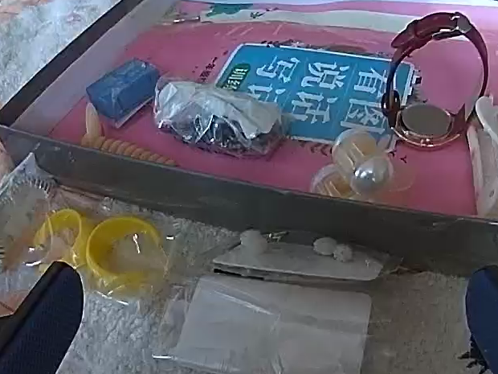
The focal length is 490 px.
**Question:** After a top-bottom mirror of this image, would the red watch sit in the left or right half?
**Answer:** right

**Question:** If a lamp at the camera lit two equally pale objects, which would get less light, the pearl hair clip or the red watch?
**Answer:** the red watch

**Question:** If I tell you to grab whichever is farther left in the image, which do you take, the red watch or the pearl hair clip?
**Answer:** the pearl hair clip

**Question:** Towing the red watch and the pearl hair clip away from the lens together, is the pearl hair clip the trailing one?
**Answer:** yes

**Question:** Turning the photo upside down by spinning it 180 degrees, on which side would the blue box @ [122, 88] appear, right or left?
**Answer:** right

